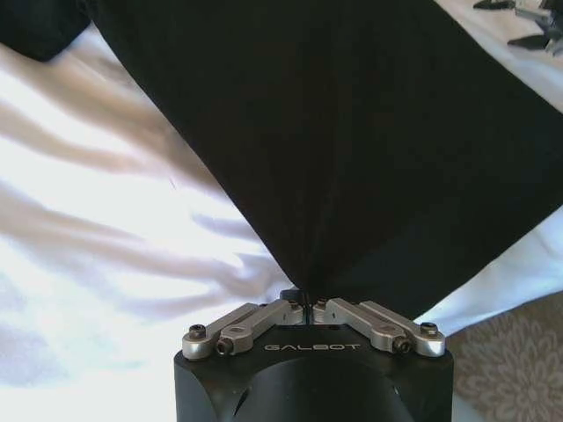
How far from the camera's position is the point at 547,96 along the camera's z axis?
0.519 m

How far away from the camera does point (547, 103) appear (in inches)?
19.84
